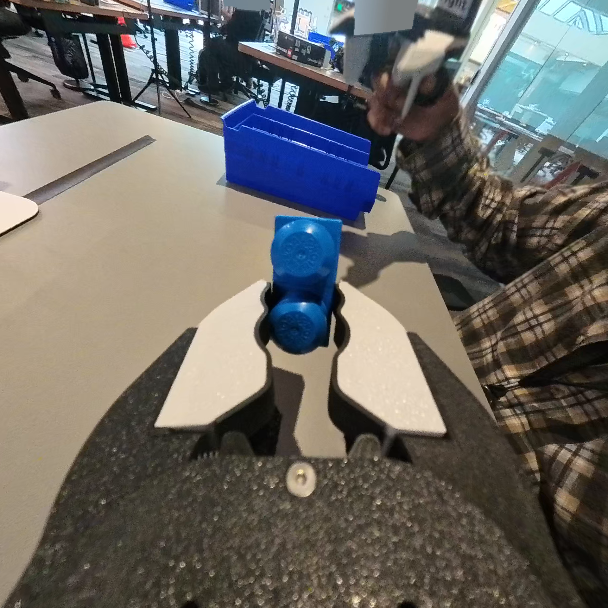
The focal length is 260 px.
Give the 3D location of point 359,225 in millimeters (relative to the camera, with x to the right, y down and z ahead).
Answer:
(111, -156, 511)

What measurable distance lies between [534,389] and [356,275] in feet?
0.878

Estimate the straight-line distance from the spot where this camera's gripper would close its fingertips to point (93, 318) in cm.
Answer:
22.1

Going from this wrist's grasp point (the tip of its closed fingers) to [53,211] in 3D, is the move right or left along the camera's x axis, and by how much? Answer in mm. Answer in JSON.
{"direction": "left", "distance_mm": 312}

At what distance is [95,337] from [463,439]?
11.00 inches

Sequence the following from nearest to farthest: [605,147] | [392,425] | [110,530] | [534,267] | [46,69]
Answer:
1. [110,530]
2. [392,425]
3. [534,267]
4. [605,147]
5. [46,69]

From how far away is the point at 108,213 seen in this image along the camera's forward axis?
342mm

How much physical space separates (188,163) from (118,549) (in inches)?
23.17

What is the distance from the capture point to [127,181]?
0.404 m

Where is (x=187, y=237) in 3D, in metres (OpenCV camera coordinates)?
(-0.160, -0.092, 0.353)

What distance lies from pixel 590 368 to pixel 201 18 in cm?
429.5

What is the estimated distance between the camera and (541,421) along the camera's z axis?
0.981 feet

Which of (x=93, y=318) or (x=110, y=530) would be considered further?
(x=93, y=318)

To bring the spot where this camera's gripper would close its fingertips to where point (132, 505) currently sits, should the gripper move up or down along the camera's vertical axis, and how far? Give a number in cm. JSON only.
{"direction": "down", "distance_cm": 4.6}

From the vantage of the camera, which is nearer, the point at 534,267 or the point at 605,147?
the point at 534,267

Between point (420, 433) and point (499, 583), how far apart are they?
2.6 cm

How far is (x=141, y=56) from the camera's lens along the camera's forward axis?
3935mm

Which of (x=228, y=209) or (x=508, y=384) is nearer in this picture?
(x=508, y=384)

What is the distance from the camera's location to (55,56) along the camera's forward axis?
2204 mm

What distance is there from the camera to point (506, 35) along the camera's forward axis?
2782mm

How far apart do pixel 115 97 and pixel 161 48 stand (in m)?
2.671

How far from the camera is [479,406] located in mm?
68

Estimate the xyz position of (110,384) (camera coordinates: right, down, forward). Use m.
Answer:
(-0.157, 0.065, 0.206)

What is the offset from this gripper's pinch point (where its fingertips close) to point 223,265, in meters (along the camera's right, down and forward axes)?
(-0.104, -0.041, 0.190)

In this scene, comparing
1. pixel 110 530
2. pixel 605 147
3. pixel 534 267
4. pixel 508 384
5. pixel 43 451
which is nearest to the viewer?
pixel 110 530

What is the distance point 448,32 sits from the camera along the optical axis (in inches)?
10.37

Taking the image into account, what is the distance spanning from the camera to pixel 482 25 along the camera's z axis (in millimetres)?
3431
